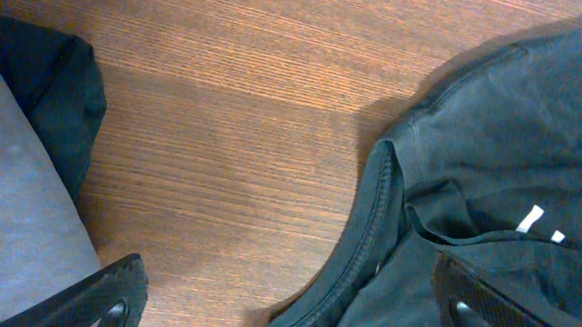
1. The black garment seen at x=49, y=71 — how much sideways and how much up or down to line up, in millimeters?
left by 140 millimetres, then up by 46 millimetres
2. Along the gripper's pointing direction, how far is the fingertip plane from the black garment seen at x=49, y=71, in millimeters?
104 millimetres
